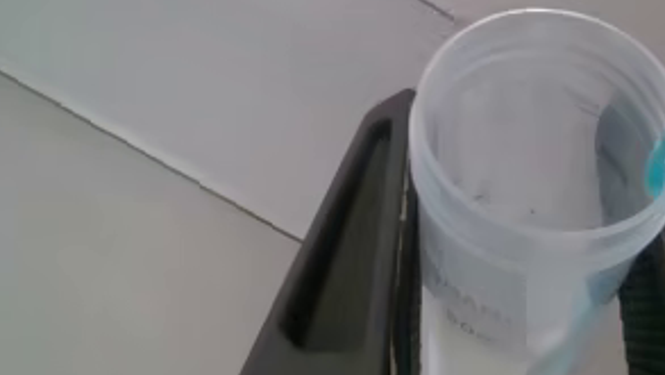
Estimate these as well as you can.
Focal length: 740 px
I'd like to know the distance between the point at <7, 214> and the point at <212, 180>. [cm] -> approximately 28.2 centimeters
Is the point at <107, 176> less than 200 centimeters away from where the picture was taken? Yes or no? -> yes
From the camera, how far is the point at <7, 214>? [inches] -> approximately 43.9 inches
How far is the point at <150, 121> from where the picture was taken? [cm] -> approximately 116.3 centimeters
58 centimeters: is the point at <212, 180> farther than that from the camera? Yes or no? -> yes
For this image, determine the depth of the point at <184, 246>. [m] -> approximately 1.137 meters
